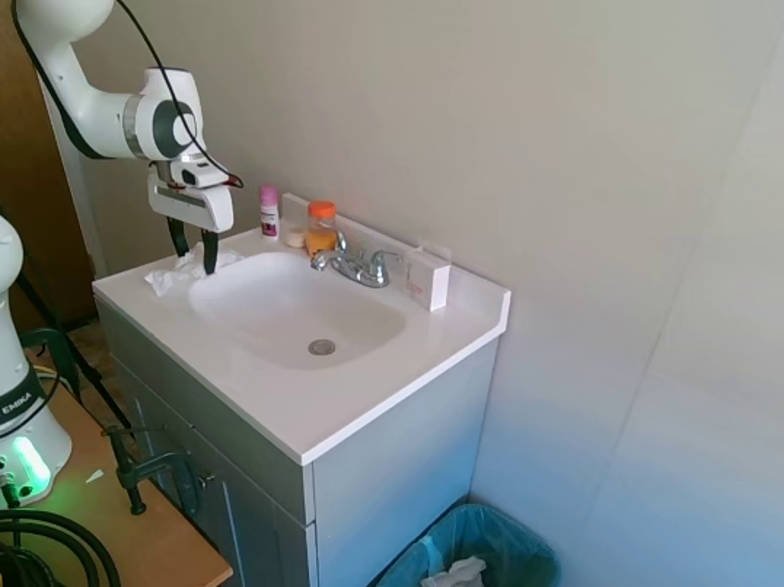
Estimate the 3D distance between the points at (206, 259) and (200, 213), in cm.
9.4
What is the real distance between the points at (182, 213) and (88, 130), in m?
0.209
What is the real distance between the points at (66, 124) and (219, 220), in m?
0.258
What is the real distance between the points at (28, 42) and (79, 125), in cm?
13.2
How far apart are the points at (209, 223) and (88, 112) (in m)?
0.239
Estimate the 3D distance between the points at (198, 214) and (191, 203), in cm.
2.4
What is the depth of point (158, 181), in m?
1.038
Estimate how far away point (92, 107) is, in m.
0.851
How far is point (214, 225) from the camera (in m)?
0.985
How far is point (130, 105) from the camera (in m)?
0.845
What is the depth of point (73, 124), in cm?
85.4
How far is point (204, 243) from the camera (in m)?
1.041
